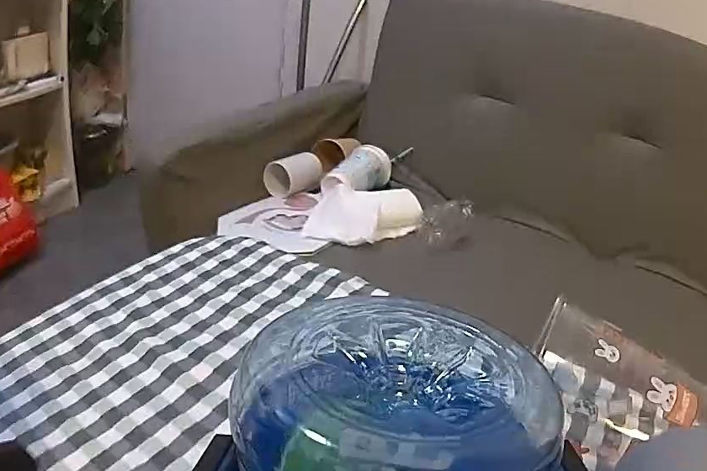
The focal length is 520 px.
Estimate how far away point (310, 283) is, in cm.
32.9
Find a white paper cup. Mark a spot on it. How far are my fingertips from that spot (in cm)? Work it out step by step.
Where the fingertips would meet: at (397, 452), depth ≈ 12.9 cm
White paper cup: at (288, 176), depth ≈ 93.1 cm
Forward = object depth − fingertip depth = 93.1 − 12.9 = 80.2 cm
Right of the fingertips ≈ -19.6 cm
Down from the fingertips ≈ -28.5 cm
Distance = √(forward² + right² + down²) = √(80.2² + (-19.6)² + (-28.5)²) = 87.3 cm
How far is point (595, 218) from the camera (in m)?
0.913
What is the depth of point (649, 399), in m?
0.189
